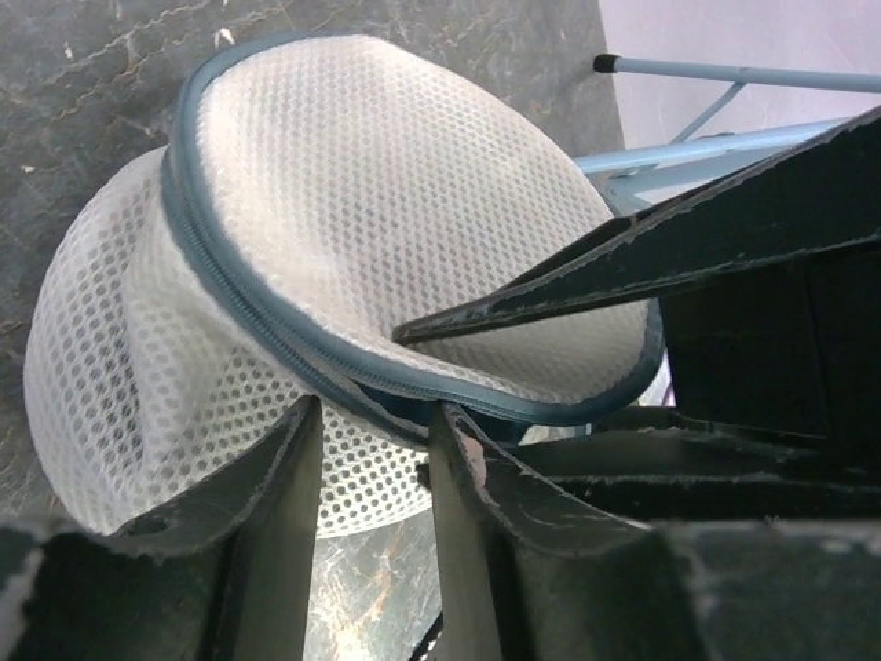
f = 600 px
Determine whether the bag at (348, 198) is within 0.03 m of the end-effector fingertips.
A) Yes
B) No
B) No
